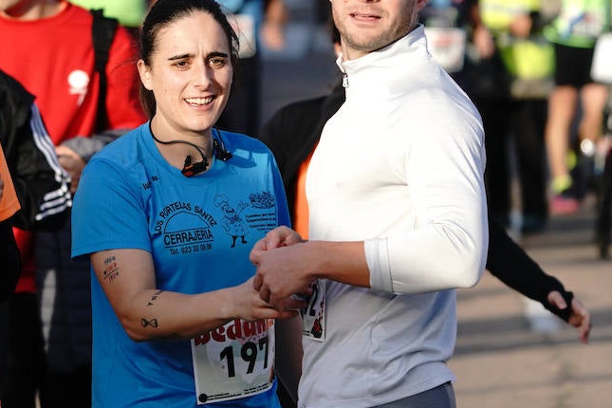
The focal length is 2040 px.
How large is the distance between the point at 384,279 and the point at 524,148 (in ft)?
26.1

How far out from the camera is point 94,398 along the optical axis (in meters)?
4.33

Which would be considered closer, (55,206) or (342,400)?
(342,400)

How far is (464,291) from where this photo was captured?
10400mm

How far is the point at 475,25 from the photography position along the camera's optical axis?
1108 centimetres

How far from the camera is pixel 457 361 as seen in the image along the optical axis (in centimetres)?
907

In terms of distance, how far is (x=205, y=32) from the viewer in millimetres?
4300

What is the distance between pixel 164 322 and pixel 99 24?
227cm

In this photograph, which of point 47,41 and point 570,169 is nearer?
point 47,41

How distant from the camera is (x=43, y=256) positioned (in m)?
5.69

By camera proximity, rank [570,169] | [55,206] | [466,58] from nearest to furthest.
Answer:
[55,206] < [466,58] < [570,169]

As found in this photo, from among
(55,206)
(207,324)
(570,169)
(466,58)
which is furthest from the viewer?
(570,169)

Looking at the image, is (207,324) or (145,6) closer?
(207,324)

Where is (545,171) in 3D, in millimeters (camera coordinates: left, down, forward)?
(-1386, -191, 11898)

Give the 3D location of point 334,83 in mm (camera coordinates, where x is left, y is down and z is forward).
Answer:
(-76, -318, 5400)

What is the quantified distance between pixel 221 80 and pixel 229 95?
0.20 ft

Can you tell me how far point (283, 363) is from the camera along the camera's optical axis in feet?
15.0

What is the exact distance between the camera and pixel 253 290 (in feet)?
13.0

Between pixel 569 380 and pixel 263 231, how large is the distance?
15.1 feet

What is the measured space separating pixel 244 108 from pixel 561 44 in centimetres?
237

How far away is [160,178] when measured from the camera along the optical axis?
4.23 meters

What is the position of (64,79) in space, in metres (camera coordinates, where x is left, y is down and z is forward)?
(0.72, -0.37, 6.09)

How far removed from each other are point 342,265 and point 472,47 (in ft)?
23.9
